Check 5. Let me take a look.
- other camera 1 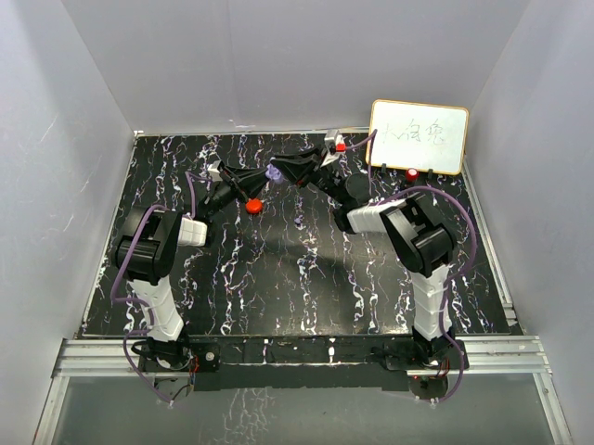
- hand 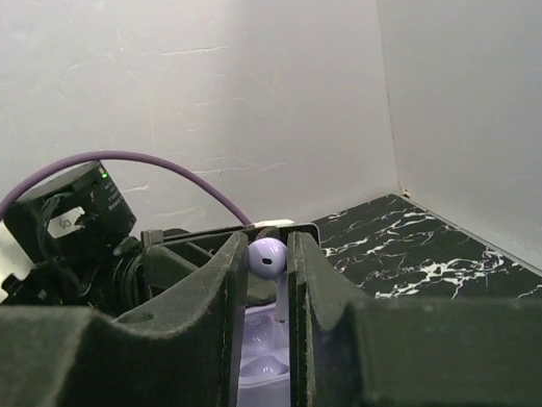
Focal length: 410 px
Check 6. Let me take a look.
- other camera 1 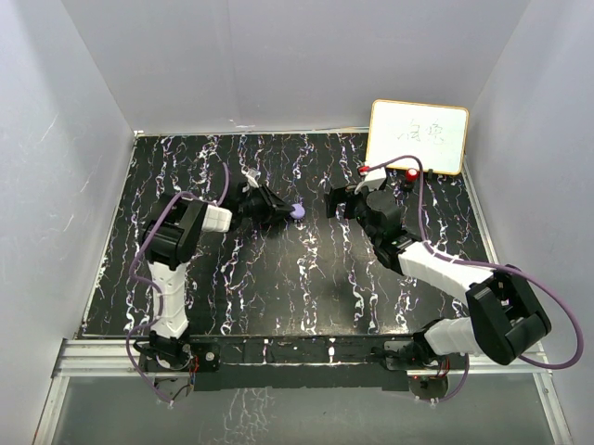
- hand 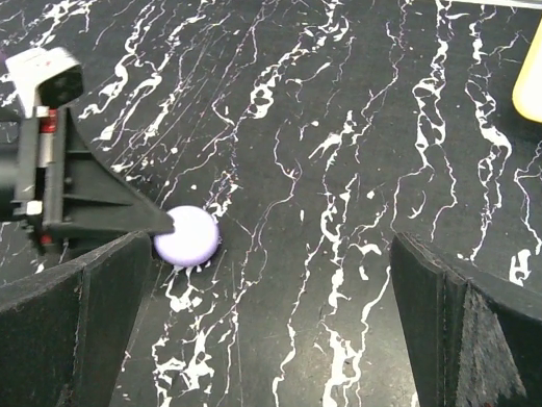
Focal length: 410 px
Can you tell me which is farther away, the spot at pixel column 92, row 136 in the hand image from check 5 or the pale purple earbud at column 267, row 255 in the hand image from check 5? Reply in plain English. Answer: Probably the spot at pixel column 92, row 136 in the hand image from check 5.
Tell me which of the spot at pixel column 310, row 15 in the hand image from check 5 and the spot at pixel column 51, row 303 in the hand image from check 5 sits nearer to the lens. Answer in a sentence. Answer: That would be the spot at pixel column 51, row 303 in the hand image from check 5.
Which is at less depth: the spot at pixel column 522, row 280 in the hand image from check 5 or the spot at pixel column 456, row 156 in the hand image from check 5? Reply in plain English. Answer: The spot at pixel column 522, row 280 in the hand image from check 5, by the look of it.
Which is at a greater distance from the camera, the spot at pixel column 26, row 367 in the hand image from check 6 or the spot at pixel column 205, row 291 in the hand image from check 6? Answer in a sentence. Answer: The spot at pixel column 205, row 291 in the hand image from check 6 is further.
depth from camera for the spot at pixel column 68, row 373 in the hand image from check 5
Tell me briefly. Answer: Around 3.7 cm.
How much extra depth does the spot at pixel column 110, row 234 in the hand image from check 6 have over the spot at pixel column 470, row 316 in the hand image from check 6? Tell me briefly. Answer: My estimate is 21.1 cm.
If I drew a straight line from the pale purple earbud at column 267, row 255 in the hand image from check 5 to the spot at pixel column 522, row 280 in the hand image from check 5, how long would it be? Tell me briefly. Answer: Looks like 45.5 cm.
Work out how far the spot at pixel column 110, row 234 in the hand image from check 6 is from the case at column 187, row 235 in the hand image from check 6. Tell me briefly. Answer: Somewhere around 5.4 cm.
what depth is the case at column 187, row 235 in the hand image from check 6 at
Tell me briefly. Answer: The depth is 31.7 cm.
